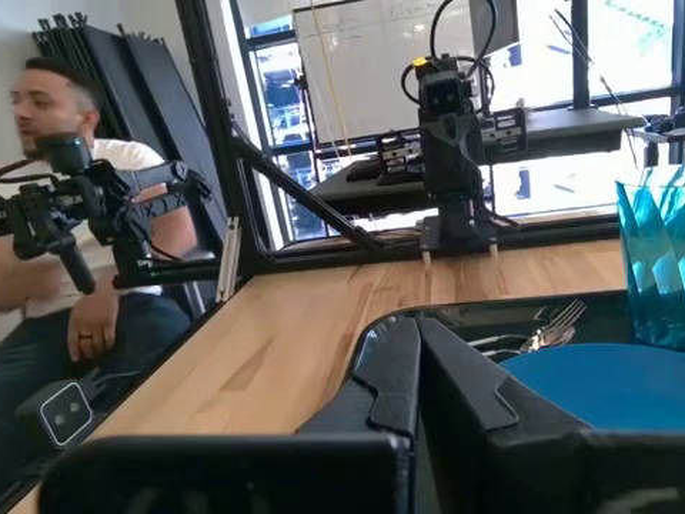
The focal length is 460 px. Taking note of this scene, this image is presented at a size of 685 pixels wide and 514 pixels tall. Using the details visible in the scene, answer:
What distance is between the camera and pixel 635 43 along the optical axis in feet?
10.222

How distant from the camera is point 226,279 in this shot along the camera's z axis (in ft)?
2.470

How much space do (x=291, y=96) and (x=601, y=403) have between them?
3430mm

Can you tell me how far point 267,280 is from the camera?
0.784 metres

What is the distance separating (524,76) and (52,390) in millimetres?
3161

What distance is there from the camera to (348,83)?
10.395ft

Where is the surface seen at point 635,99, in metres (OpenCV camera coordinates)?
(2.129, -1.146, 3.220)

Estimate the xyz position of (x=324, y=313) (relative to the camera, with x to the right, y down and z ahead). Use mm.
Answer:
(-22, 74, 618)

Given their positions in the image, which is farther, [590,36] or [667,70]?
[667,70]

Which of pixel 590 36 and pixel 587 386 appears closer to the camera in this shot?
pixel 587 386

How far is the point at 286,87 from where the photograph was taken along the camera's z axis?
3.462 meters

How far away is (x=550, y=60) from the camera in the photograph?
9.358 feet

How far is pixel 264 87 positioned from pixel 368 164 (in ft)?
8.527

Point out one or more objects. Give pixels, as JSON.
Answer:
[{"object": "seated person", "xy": [54, 256]}]

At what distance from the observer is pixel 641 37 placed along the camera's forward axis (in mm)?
3094

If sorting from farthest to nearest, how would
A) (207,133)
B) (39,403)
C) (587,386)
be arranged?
(207,133) → (39,403) → (587,386)

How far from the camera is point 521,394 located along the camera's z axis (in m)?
0.067

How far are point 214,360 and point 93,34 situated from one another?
254.2 centimetres
